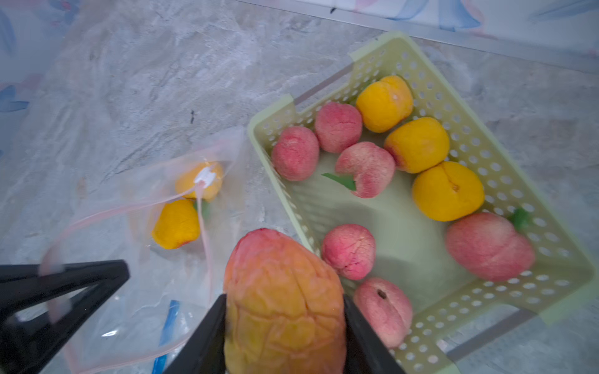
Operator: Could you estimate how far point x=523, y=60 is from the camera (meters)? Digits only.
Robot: 0.313
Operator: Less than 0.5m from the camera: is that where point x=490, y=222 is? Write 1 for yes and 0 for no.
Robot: 1
